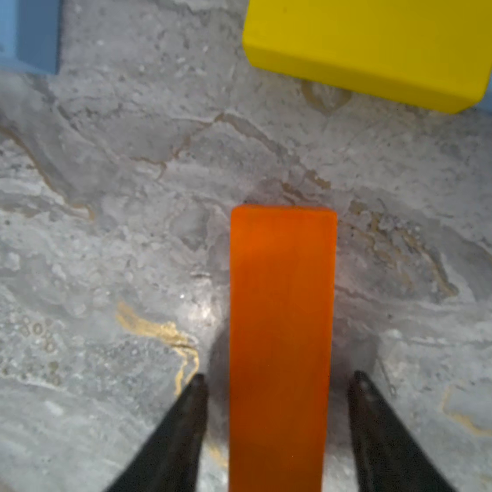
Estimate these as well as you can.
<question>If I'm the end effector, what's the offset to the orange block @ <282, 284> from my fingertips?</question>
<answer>Left by 0.001 m / up by 0.041 m / back by 0.001 m</answer>
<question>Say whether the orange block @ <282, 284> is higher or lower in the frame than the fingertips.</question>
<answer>Higher</answer>
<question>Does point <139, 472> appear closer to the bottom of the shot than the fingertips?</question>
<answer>Yes</answer>
